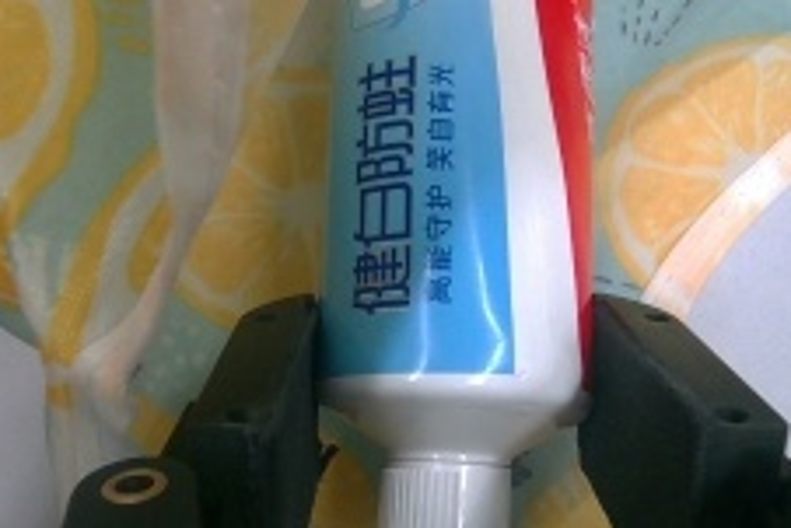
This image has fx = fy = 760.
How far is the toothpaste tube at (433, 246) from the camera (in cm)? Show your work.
Physical size ≈ 3.1 cm
Opposite edges: (327, 246), (589, 246)
Size in pixels = 589 - 327 = 262 px
Depth = focal length × physical size / size in pixels = 760 × 3.1 / 262 = 9.0 cm
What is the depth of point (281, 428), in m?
0.072
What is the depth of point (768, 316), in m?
0.126
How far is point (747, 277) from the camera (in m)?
0.127
